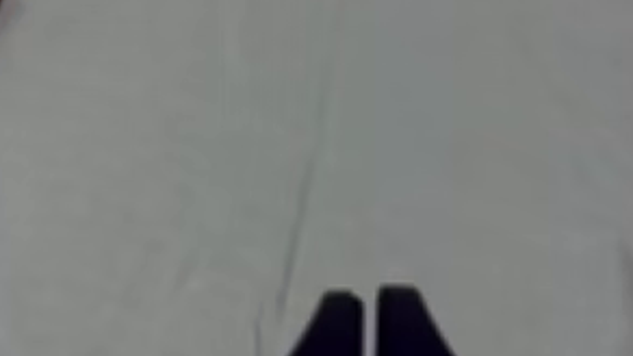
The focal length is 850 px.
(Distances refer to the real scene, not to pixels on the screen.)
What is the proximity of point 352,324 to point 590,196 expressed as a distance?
0.290 metres

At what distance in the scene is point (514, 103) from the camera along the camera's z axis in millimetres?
395

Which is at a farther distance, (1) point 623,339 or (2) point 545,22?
(2) point 545,22

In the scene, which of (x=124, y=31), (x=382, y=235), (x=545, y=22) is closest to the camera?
(x=382, y=235)

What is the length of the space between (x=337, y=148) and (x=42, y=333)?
0.477 ft

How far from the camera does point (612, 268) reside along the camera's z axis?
1.111 feet

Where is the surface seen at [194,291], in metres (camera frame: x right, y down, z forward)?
(-0.044, 0.041, 0.299)

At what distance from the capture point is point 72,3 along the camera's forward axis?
38.3 centimetres

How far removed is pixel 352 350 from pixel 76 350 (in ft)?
0.674

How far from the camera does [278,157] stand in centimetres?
34.6

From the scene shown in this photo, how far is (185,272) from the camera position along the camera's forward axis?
0.303 metres

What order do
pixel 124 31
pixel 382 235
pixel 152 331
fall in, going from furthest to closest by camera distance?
pixel 124 31 → pixel 382 235 → pixel 152 331

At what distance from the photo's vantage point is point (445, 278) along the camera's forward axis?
32.1 cm

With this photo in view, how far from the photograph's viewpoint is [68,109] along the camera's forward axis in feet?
1.121

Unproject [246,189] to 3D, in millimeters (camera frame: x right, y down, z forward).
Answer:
(-28, 5, 333)

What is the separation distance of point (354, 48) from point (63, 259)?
0.573 ft

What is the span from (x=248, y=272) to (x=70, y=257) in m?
0.066

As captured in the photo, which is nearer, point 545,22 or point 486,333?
point 486,333

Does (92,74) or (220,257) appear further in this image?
(92,74)

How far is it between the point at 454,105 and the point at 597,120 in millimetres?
75

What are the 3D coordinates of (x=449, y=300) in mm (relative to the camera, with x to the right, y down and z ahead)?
(50, 47, 315)

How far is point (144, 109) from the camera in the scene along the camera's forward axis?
1.144ft

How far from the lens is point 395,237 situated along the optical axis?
329 millimetres
